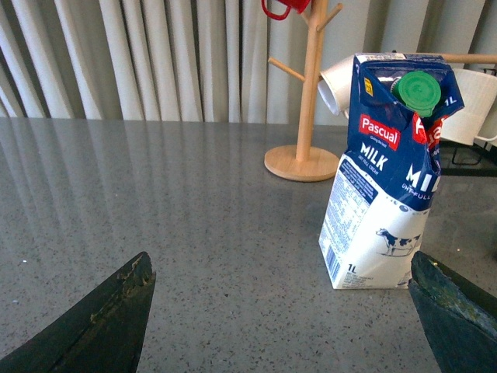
(1) Tell me whether the jaws would still fall short of the milk once pushed 200 mm along their axis.
Solution: No
(2) I need to center on the milk. Shift left or right?
Solution: Right
